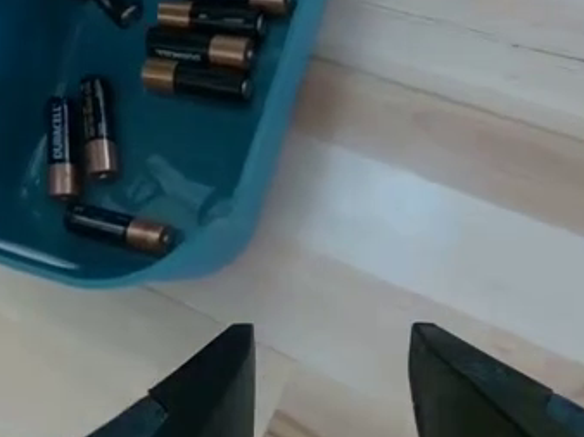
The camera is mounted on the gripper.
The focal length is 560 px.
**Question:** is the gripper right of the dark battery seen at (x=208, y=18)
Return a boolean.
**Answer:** True

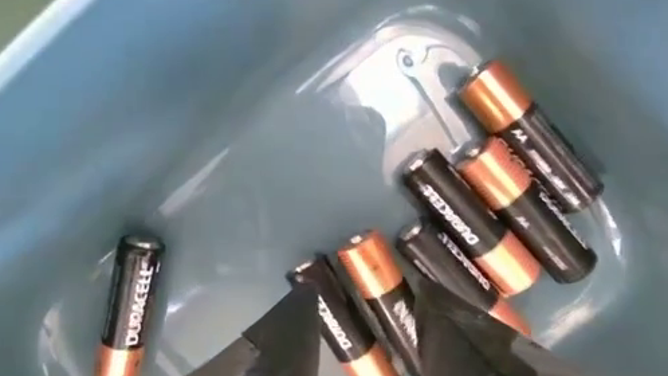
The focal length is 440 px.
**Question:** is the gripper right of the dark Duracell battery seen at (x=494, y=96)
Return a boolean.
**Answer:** False

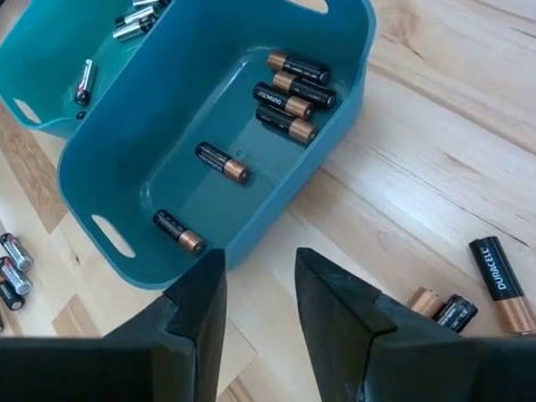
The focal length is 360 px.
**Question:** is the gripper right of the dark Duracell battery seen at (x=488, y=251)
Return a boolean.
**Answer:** False

